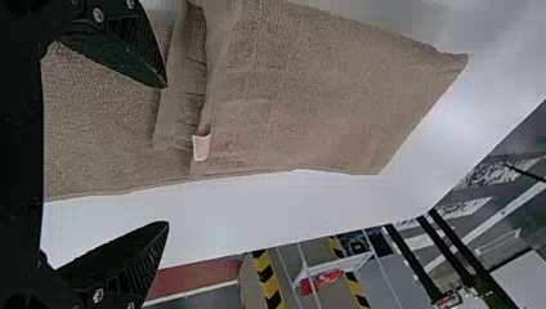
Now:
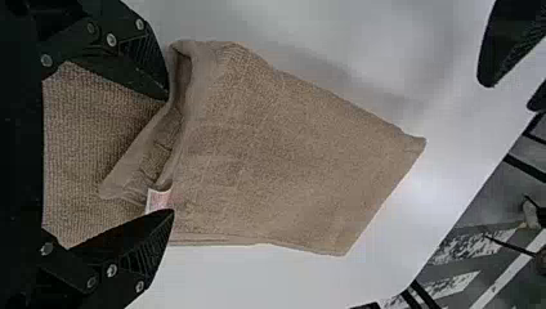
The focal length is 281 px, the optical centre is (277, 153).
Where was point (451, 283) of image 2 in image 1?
[462, 207]
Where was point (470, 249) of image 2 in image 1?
[487, 177]
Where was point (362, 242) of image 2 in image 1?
[396, 173]
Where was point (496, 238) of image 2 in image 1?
[516, 167]
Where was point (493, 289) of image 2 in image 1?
[503, 212]
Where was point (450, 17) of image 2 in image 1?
out of view
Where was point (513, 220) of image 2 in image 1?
[538, 150]
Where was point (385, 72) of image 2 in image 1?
[447, 15]
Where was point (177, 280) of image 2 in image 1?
[243, 201]
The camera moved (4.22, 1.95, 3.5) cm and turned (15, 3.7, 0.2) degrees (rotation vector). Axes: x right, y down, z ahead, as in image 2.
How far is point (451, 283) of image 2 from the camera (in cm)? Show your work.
Same point in image 1: (462, 207)
Lens distortion: small
With the camera's turn undone = (462, 207) rotated by (-15, -3.7, -0.2) degrees = (452, 285)
Disparity in y = 285 - 283 = 2 px, too small to triangulate
Depth: about 334.1 cm
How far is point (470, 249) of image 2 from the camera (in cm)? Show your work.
Same point in image 1: (487, 177)
Lens distortion: small
With the camera's turn undone = (487, 177) rotated by (-15, -3.7, -0.2) degrees = (471, 251)
Disparity in y = 251 - 249 = 2 px, too small to triangulate
Depth: about 300.0 cm
